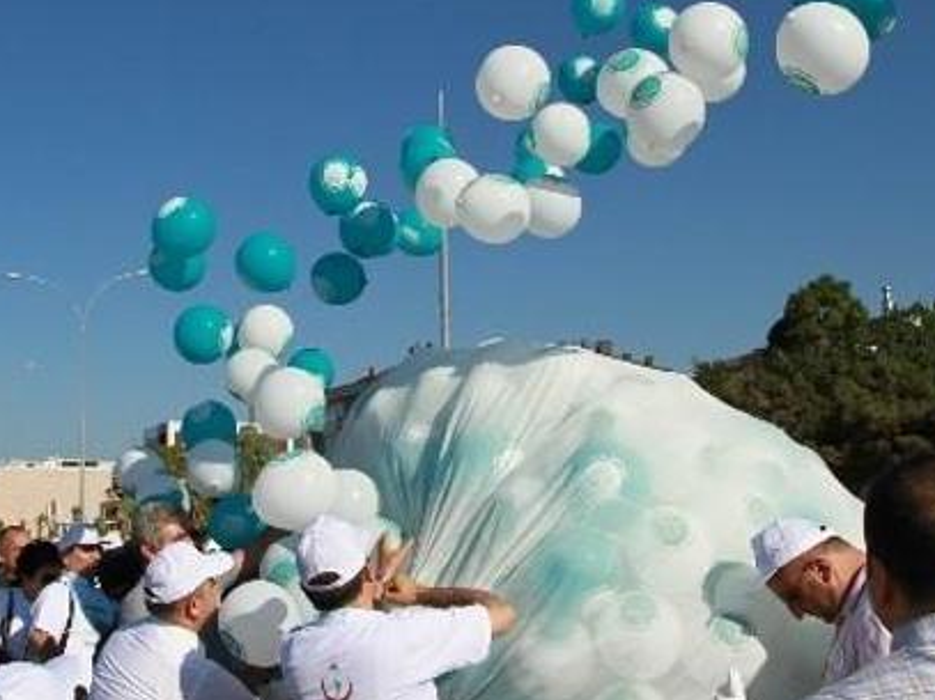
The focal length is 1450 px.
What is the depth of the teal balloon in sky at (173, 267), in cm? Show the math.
Opposite edges: (146, 269), (207, 269)
True span ≈ 31.2 cm
Span in the image = 207 - 146 = 61 px
Depth = focal length · true span / span in the image = 1450 · 31.2 / 61 = 741.6 cm
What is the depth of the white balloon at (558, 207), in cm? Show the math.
Opposite edges: (555, 176), (555, 239)
True span ≈ 29.5 cm
Span in the image = 239 - 176 = 63 px
Depth = focal length · true span / span in the image = 1450 · 29.5 / 63 = 679.0 cm
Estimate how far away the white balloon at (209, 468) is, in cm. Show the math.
Opposite edges: (212, 439), (212, 498)
True span ≈ 29.3 cm
Span in the image = 498 - 439 = 59 px
Depth = focal length · true span / span in the image = 1450 · 29.3 / 59 = 720.1 cm
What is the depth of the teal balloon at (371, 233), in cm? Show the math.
Opposite edges: (337, 229), (397, 229)
True span ≈ 30.4 cm
Span in the image = 397 - 337 = 60 px
Depth = focal length · true span / span in the image = 1450 · 30.4 / 60 = 734.7 cm
